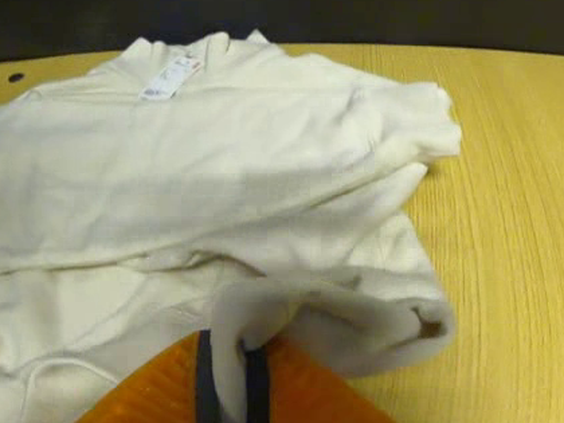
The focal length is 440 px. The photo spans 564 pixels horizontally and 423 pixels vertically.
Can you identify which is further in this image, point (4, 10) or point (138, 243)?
point (4, 10)

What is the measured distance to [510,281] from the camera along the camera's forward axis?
0.774 feet

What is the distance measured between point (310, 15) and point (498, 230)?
0.31 metres

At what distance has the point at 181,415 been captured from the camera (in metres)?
0.09

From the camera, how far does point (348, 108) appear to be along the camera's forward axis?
1.049 ft

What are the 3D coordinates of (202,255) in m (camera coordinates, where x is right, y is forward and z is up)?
(-0.040, 0.218, -0.026)

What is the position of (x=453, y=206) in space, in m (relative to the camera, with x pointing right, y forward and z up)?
(0.117, 0.280, 0.001)

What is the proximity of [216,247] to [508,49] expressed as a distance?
1.355 feet

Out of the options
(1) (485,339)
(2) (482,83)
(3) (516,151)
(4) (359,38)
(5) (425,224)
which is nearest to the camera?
(1) (485,339)

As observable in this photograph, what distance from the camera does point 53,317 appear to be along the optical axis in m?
0.20

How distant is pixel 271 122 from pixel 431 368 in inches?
8.80

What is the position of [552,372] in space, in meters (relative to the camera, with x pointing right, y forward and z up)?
(0.153, 0.191, -0.107)

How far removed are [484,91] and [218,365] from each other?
372 mm

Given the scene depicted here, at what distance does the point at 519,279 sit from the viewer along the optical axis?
0.24 metres

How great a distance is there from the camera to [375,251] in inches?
8.87

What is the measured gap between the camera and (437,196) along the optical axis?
0.29m

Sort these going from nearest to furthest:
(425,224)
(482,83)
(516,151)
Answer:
(425,224) → (516,151) → (482,83)

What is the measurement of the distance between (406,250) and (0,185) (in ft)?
0.90

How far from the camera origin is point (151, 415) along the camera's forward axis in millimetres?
89

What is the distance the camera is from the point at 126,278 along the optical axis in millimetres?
218

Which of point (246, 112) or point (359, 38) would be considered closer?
point (246, 112)

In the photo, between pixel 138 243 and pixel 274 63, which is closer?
pixel 138 243

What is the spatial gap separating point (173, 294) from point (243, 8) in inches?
13.73
